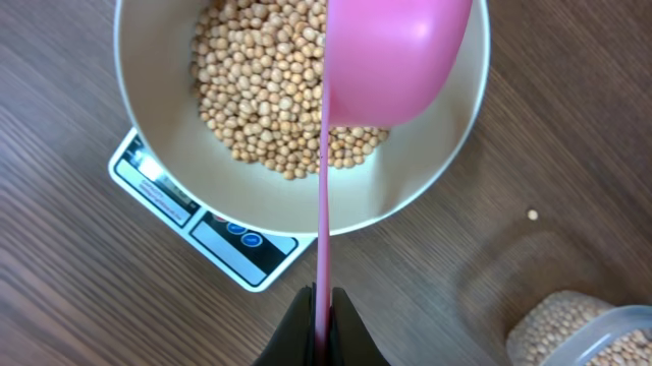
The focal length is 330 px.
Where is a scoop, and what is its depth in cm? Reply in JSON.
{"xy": [392, 37], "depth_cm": 10.1}
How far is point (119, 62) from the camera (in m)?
0.148
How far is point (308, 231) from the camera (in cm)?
16.0
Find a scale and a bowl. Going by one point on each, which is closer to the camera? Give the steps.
Scale: at (250, 253), depth ≈ 25.2 cm
Bowl: at (242, 191), depth ≈ 18.3 cm
Depths: 18.3 < 25.2
Answer: bowl
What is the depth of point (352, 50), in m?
0.105
